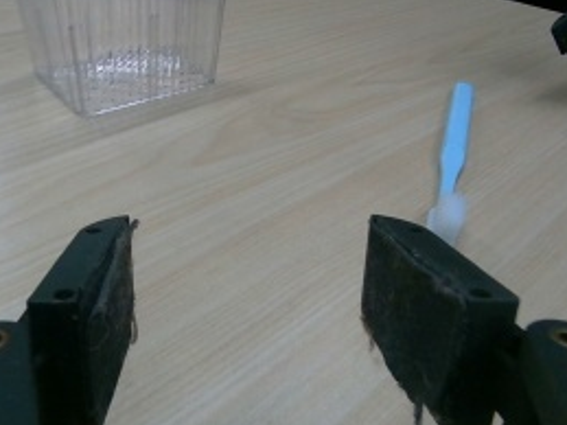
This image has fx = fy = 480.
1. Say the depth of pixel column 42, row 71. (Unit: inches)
approx. 11.0 in
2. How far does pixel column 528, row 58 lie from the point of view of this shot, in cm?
approx. 43.1 cm
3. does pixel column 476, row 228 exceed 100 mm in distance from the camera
yes
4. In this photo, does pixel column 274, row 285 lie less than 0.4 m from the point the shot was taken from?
yes
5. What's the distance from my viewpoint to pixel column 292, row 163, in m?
approx. 0.251 m
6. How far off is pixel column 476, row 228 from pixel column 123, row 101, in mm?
approx. 199 mm
